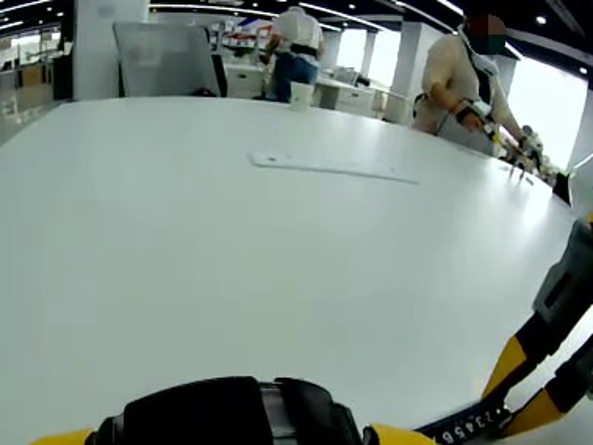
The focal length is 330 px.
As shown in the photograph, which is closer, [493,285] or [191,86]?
[493,285]

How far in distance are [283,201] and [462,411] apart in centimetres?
28.7

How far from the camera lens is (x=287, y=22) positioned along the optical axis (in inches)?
92.58

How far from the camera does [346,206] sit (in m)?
0.415

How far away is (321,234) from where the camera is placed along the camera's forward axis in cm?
33.5

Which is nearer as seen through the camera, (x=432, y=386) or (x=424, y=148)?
(x=432, y=386)

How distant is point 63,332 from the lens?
160 millimetres

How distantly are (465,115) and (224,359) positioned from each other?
4.883 ft

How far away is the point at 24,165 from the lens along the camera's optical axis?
0.373 m

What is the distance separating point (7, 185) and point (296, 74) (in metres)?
2.379

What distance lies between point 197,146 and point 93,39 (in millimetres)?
4352

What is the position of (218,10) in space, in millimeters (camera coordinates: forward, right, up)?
(5480, -1283, 4247)

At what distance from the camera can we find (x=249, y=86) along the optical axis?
290.5 cm

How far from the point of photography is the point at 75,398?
4.98 inches

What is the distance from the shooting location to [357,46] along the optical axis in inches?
236.20

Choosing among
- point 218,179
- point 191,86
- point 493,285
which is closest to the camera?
point 493,285

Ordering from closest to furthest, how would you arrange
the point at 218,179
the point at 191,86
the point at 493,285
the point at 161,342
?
the point at 161,342 → the point at 493,285 → the point at 218,179 → the point at 191,86

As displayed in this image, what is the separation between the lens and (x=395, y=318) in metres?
0.246

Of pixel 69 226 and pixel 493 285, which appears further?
pixel 493 285

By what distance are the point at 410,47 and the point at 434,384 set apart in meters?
6.087

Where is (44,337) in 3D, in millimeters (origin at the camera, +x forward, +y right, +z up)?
(152, -153, -65)

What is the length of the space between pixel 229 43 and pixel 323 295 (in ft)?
18.459

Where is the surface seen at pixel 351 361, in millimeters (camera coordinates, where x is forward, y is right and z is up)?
(199, 37, -87)
